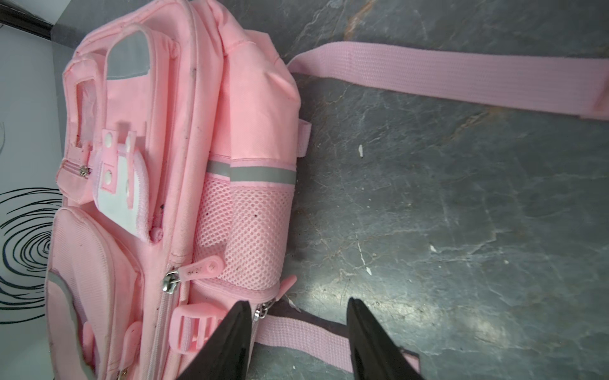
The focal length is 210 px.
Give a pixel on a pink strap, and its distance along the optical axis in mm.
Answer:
(297, 332), 207 mm

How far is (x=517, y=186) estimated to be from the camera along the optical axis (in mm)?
123

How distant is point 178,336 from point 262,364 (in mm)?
126

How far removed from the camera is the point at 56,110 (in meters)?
0.58

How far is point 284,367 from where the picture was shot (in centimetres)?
21.7

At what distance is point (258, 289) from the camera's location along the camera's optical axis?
14.4cm

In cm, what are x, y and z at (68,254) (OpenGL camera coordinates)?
(-25.2, -6.8, -23.4)

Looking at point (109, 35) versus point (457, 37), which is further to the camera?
point (109, 35)

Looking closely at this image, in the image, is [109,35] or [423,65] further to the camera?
[109,35]

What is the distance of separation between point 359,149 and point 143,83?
6.93 inches

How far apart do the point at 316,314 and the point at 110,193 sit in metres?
0.22

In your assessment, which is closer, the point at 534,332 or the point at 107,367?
the point at 534,332

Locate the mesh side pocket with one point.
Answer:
[257, 230]

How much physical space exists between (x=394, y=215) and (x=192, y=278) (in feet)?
0.49

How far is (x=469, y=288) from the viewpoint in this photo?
13.7 centimetres

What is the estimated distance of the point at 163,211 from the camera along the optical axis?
0.16m

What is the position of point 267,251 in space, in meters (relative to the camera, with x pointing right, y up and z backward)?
(-0.020, -0.039, -0.142)

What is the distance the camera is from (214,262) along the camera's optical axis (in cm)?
14.6

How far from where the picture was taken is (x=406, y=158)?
0.15 m
